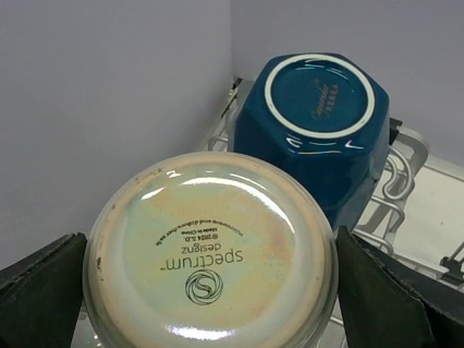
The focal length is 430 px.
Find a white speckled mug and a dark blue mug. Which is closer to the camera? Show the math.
White speckled mug: pixel (209, 260), depth ~ 13.5 cm
Dark blue mug: pixel (318, 132), depth ~ 17.0 cm
Compare the depths: 13.5 < 17.0
Answer: white speckled mug
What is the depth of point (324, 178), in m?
0.177
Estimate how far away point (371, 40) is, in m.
0.514
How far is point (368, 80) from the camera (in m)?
0.186
